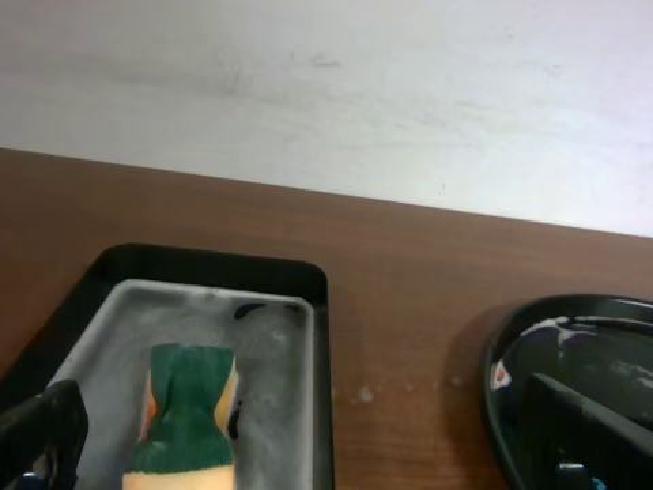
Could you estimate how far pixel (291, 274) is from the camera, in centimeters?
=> approximately 38.9 cm
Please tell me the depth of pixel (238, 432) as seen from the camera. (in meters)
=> approximately 0.269 m
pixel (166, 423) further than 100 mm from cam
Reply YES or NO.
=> YES
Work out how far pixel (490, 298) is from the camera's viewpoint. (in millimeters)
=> approximately 449 mm
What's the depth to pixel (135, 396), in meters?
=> approximately 0.283 m
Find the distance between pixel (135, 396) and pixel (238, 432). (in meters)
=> approximately 0.074 m
